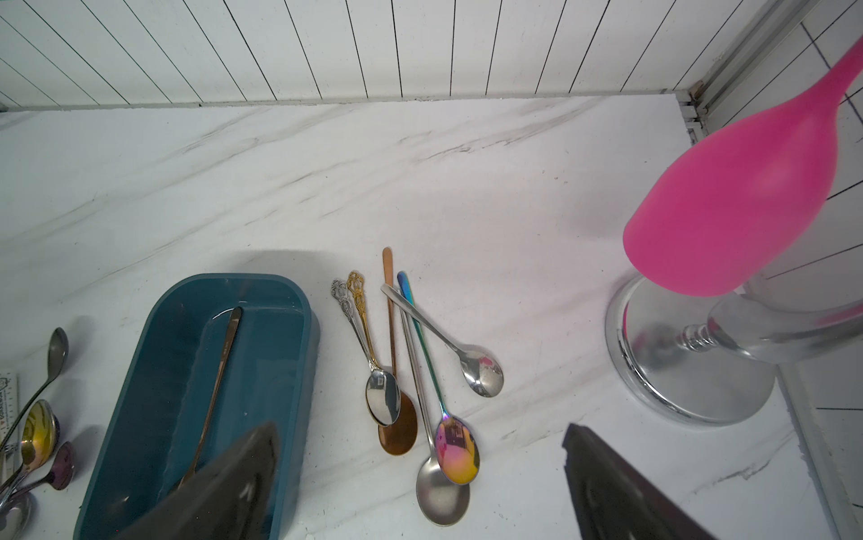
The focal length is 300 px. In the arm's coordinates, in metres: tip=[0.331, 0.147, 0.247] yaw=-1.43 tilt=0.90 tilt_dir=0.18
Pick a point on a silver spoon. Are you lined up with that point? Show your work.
Silver spoon: pixel (481, 368)
Going straight down, the gripper lands at: (431, 427)
Error right in the image ~ 0.053 m
Error up in the image ~ 0.052 m
Image right, in the arm's axes = (cos(yaw), sin(yaw)) = (cos(-1.43), sin(-1.43)) = (0.140, -0.990)
Image up, in the arm's axes = (-sin(yaw), cos(yaw)) = (0.990, 0.140)
Move = error right * image right + error up * image up = 0.053 * (0.140, -0.990) + 0.052 * (0.990, 0.140) = (0.059, -0.045) m
Goal = tip + move = (0.331, 0.147) + (0.059, -0.045) = (0.390, 0.102) m
Distance to move = sqrt(0.059**2 + (-0.045)**2) = 0.074 m
Lined up (within 0.02 m)? 0.074 >= 0.02, so no
